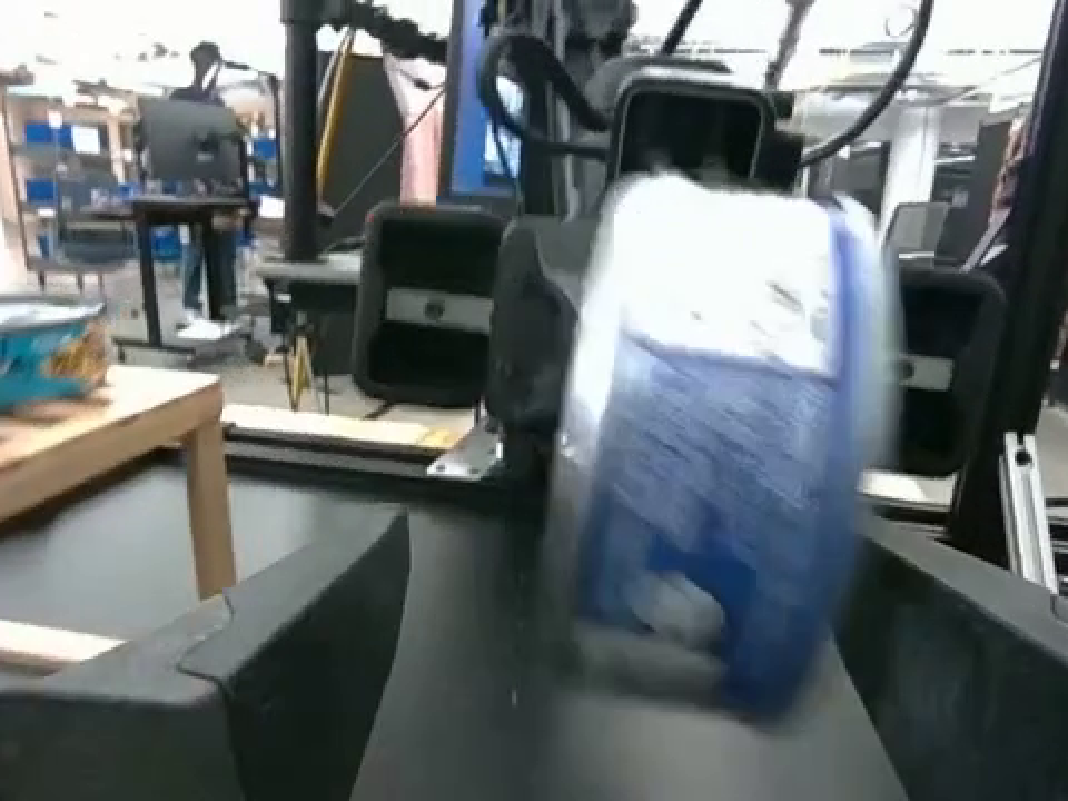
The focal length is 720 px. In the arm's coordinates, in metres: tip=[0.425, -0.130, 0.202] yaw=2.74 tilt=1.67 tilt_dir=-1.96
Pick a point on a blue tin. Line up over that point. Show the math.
Blue tin: at (21, 343)
Where the gripper would land: below the image
Gap right in the image ~ -0.218 m
Gap up in the image ~ 0.177 m
Image right, in the arm's axes = (cos(yaw), sin(yaw)) = (cos(2.74), sin(2.74)) = (-0.920, 0.391)
Image up, in the arm's axes = (-sin(yaw), cos(yaw)) = (-0.391, -0.920)
Move = gap right * image right + gap up * image up = -0.218 * (-0.920, 0.391) + 0.177 * (-0.391, -0.920) = (0.131, -0.248) m
New position = tip + move = (0.425, -0.130) + (0.131, -0.248) = (0.556, -0.378) m
Length of the move = sqrt(0.131**2 + (-0.248)**2) = 0.280 m
Lined up to begin with (within 0.02 m)? 0.280 >= 0.02, so no
